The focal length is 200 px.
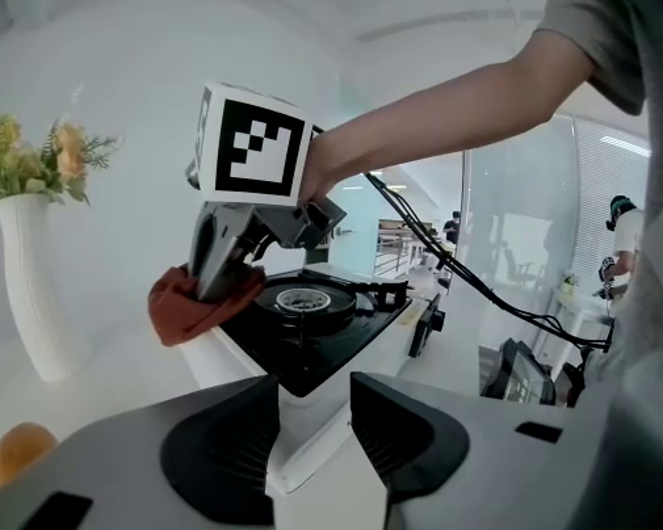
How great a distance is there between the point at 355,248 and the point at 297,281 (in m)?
1.609

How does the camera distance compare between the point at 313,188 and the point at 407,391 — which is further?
the point at 313,188

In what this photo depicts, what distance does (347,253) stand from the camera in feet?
5.861

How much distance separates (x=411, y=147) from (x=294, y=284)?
23.6 cm

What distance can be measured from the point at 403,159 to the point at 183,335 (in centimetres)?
25.9

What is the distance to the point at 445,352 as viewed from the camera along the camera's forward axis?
250mm

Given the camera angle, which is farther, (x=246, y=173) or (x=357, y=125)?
(x=357, y=125)

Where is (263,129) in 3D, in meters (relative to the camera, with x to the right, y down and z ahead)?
(-0.037, -0.078, 0.097)

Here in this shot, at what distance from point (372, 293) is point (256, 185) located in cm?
20.6

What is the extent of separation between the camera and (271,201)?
0.410 feet

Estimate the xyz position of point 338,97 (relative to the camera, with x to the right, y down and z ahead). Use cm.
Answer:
(7.4, -133.3, 133.2)

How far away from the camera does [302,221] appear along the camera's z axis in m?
0.157

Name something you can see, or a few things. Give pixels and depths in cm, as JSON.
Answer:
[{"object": "cloth", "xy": [187, 306], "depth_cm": 15.7}]

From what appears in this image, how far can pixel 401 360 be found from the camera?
0.652ft

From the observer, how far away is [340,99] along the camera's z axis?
1.357 meters

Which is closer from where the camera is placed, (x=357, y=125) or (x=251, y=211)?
(x=251, y=211)

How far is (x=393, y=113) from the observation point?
14.2cm

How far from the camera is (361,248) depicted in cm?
198.6
